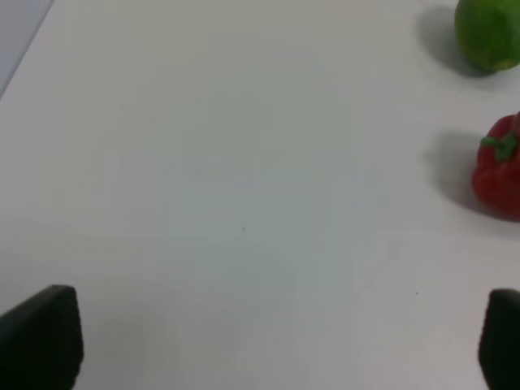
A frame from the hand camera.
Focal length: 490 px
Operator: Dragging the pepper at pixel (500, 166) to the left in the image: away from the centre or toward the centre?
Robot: Toward the centre
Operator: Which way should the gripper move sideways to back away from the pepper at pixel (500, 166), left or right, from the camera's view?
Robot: Left
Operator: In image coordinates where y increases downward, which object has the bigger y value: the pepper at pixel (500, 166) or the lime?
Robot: The pepper
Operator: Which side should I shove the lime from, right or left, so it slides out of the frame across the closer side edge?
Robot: Left
